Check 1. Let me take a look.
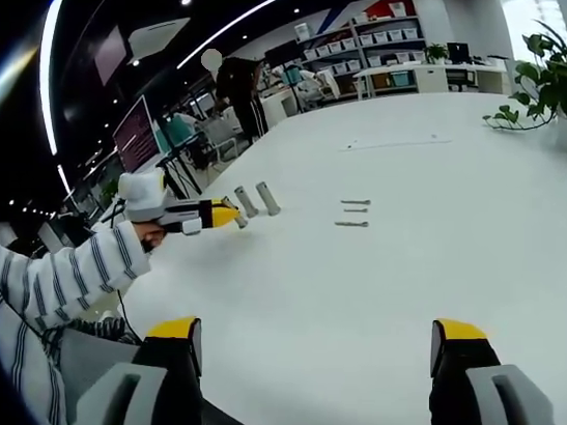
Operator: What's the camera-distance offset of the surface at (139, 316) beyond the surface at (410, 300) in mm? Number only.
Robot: 160
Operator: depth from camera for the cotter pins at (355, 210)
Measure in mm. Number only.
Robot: 332
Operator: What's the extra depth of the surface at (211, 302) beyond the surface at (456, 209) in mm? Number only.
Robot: 64
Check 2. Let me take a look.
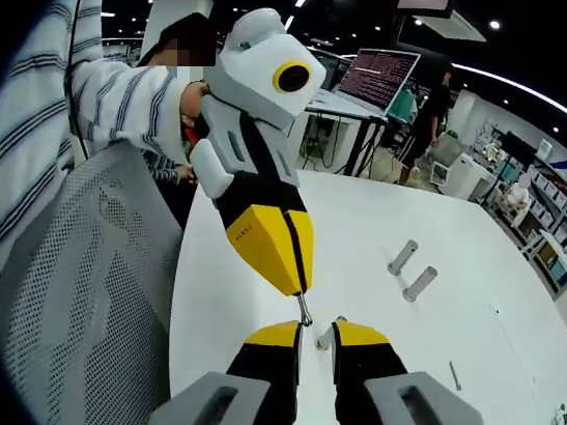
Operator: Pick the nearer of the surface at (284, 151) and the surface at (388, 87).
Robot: surface at (284, 151)
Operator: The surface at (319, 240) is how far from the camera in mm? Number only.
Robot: 356
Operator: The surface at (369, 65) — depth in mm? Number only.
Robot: 608
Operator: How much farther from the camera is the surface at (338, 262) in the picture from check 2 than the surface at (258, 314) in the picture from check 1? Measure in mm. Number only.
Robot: 69
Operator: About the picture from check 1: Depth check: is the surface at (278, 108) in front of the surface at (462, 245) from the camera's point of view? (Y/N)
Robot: N
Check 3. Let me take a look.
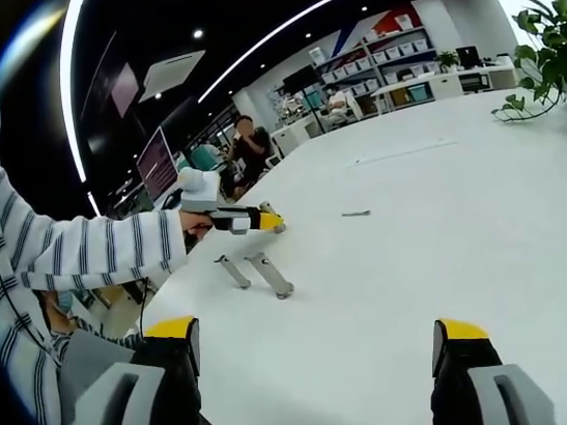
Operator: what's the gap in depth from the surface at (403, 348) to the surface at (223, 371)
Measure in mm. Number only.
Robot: 71
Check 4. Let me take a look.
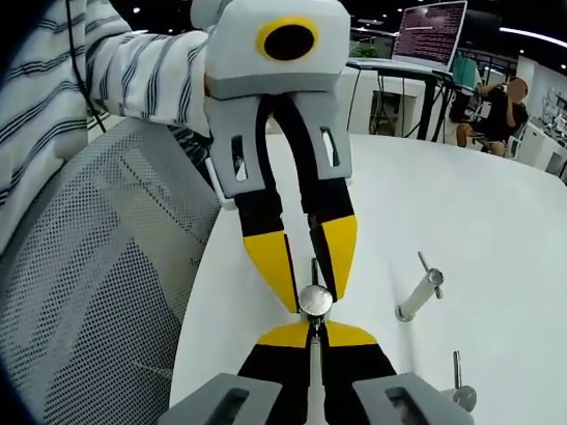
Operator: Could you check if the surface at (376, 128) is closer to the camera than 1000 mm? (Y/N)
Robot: N
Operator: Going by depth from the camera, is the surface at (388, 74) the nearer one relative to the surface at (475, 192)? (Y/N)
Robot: N
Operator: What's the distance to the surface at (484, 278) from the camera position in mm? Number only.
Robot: 158
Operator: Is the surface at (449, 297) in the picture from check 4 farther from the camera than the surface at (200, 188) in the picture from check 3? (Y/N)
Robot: N
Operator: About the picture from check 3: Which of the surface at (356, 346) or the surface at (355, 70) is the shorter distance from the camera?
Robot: surface at (356, 346)
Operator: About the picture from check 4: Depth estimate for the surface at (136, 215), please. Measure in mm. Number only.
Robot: 193
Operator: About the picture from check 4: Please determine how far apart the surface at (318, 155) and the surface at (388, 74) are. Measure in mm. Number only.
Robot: 550
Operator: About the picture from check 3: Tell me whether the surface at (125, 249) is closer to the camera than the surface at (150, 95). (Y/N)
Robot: Y
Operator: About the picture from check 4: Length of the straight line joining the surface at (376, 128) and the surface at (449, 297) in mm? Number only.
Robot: 2297
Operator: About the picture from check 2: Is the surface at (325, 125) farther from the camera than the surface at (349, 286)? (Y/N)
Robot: Y
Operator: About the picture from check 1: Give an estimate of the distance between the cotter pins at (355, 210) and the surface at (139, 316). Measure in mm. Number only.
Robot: 468
